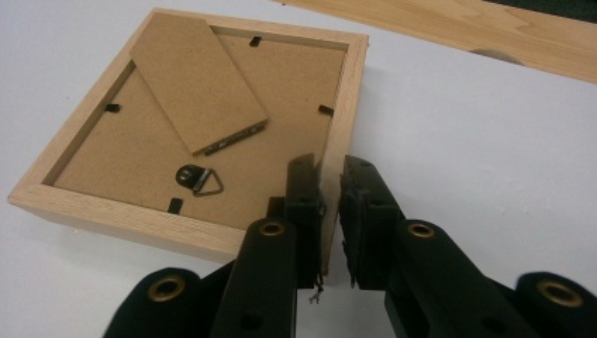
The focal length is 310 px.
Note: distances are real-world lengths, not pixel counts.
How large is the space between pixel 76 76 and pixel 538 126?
268 mm

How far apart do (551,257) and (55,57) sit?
0.965 ft

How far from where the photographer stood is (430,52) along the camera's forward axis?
191mm

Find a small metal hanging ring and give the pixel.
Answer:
(199, 180)

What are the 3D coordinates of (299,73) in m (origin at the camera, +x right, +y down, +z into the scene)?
(0.001, -0.046, 0.148)

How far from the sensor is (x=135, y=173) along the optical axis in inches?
4.75

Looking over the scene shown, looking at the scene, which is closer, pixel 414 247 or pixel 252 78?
pixel 414 247

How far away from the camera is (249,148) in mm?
127

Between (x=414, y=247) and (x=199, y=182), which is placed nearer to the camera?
(x=414, y=247)

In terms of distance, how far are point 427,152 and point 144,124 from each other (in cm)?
13.4

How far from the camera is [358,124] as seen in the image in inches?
6.45

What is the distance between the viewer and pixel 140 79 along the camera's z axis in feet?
0.48

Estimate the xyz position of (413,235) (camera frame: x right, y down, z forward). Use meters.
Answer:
(0.026, 0.015, 0.069)

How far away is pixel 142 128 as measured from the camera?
5.19 inches

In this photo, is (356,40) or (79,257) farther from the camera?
(356,40)

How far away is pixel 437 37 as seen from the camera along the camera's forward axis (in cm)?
22.8

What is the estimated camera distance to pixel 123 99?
14.1cm

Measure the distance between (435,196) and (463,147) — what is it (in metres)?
0.03
